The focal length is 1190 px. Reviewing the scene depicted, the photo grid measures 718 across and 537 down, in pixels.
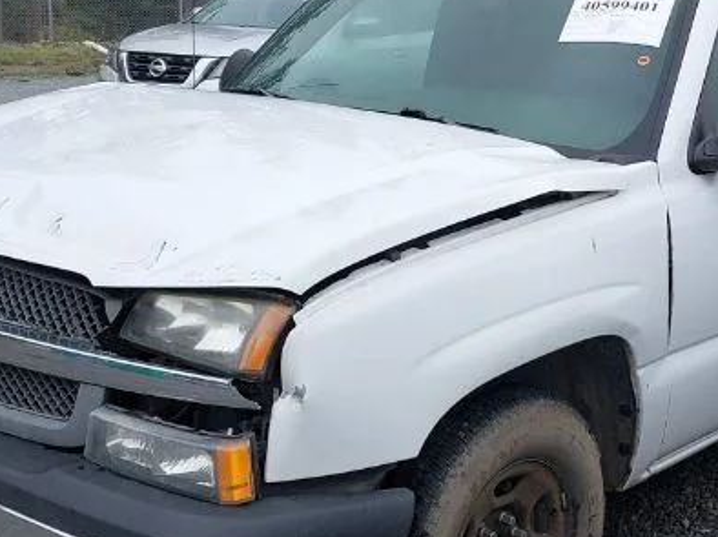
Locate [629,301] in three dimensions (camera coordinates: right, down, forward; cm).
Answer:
(69, 8, 297)

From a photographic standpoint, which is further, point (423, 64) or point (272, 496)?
point (423, 64)

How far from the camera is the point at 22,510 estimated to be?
7.93 feet

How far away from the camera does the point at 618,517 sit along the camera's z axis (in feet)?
12.9

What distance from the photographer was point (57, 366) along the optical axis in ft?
7.92

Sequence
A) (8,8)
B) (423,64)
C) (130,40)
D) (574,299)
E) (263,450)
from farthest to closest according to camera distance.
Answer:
(8,8)
(130,40)
(423,64)
(574,299)
(263,450)

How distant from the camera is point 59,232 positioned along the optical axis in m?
2.53

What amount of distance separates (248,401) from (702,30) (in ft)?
6.06

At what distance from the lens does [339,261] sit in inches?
93.2

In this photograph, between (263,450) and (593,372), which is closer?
(263,450)

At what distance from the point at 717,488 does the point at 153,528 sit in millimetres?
2560

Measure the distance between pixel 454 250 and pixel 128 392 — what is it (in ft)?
2.44

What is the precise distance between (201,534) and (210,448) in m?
0.16

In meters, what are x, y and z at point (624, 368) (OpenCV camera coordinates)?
(0.70, 0.26, 3.08)

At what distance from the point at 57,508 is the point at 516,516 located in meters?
1.12

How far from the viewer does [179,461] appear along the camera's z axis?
2.30 m

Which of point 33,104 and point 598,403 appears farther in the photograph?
point 33,104

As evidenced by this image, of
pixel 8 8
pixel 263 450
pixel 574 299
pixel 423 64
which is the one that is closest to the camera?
pixel 263 450

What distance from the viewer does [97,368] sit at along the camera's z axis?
2.36m

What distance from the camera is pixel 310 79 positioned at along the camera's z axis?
3867mm

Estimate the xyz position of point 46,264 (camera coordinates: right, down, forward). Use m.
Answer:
(-0.63, -0.01, 2.45)

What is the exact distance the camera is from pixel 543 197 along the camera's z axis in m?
2.84

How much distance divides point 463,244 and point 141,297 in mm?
701
